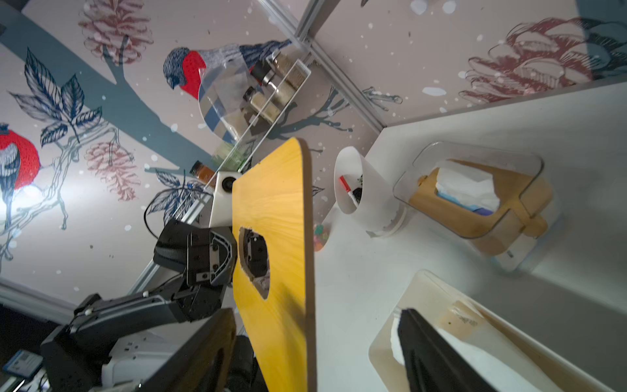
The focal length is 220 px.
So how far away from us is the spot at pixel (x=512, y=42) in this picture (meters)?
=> about 0.41 meters
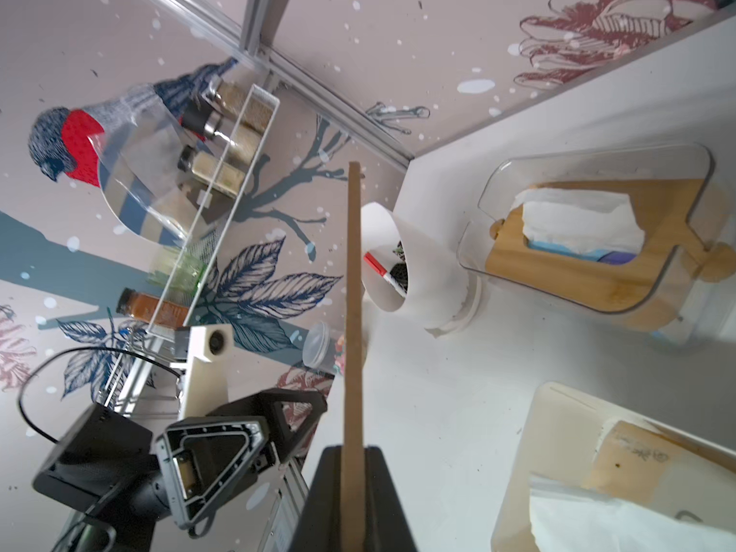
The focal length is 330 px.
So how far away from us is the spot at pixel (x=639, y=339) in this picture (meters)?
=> about 0.30 meters
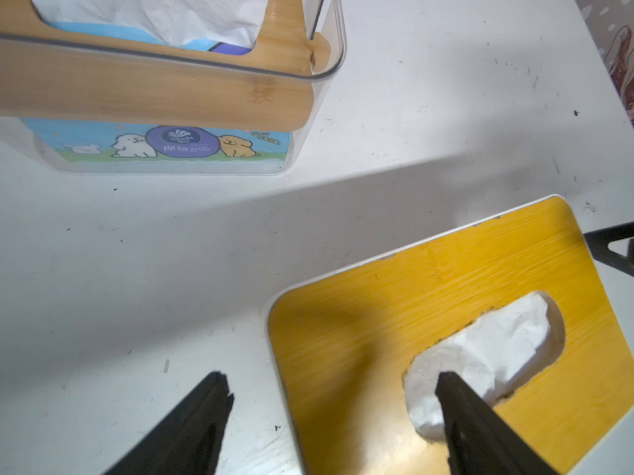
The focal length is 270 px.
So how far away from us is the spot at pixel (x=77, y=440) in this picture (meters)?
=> about 0.16 meters
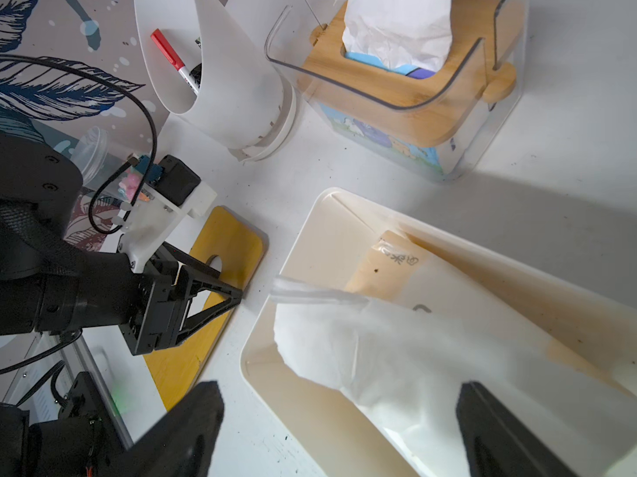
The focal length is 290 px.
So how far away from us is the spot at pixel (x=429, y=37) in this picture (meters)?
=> about 0.19 meters
